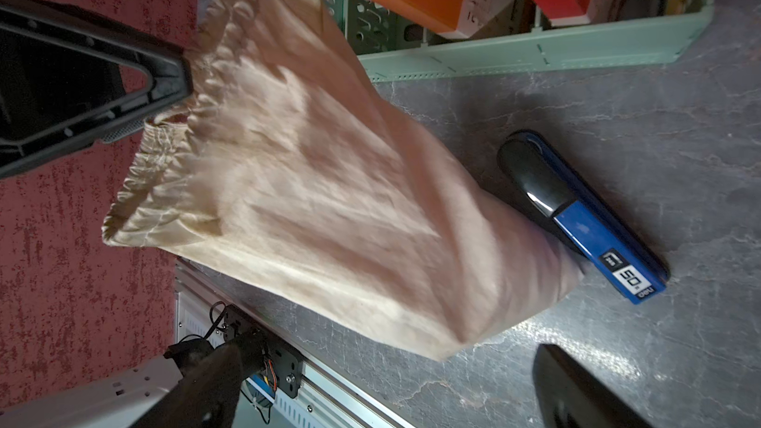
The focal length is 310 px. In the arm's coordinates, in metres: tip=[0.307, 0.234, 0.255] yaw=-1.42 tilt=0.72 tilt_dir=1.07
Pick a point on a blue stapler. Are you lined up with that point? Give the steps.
Blue stapler: at (563, 198)
Where the gripper would land if lowered vertically: (504, 257)
Gap right in the image ≈ 0.030 m
Gap up in the image ≈ 0.036 m
Image right, in the arm's axes = (cos(yaw), sin(yaw)) = (cos(-1.42), sin(-1.42)) = (0.150, -0.989)
Image up, in the arm's axes = (-sin(yaw), cos(yaw)) = (0.989, 0.150)
Move = gap right × image right + gap up × image up = 0.030 × (0.150, -0.989) + 0.036 × (0.989, 0.150) = (0.040, -0.024) m
Target = tip + move = (0.307, 0.234) + (0.040, -0.024) = (0.347, 0.210) m
Length of the move = √(0.040² + (-0.024)²) = 0.047 m
Lined up (within 0.02 m)? 0.047 ≥ 0.02, so no
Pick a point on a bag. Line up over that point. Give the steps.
Bag: at (290, 183)
Where the gripper would land if lowered vertically: (504, 257)
Gap right in the image ≈ -0.072 m
Gap up in the image ≈ 0.048 m
Image right, in the arm's axes = (cos(yaw), sin(yaw)) = (cos(-1.42), sin(-1.42)) = (0.150, -0.989)
Image up, in the arm's axes = (-sin(yaw), cos(yaw)) = (0.989, 0.150)
Move = gap right × image right + gap up × image up = -0.072 × (0.150, -0.989) + 0.048 × (0.989, 0.150) = (0.037, 0.078) m
Target = tip + move = (0.307, 0.234) + (0.037, 0.078) = (0.344, 0.312) m
Length of the move = √(0.037² + 0.078²) = 0.086 m
Lined up before the move (within 0.02 m)? 0.086 ≥ 0.02, so no
